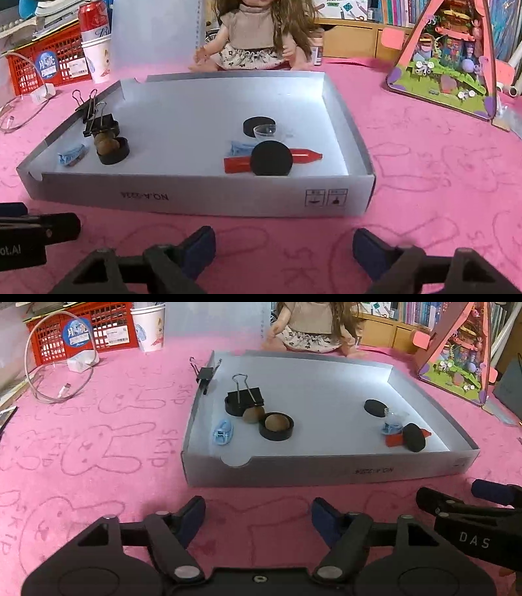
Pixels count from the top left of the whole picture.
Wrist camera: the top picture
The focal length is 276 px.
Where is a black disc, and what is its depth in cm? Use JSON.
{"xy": [272, 159], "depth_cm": 21.6}
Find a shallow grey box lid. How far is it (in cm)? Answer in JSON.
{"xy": [201, 197], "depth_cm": 17.1}
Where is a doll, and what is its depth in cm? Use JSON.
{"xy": [258, 27], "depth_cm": 44.4}
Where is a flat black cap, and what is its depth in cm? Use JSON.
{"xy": [258, 126], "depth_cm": 27.9}
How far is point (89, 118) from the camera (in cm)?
27.6
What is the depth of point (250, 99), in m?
0.343
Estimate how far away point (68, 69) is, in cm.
49.8
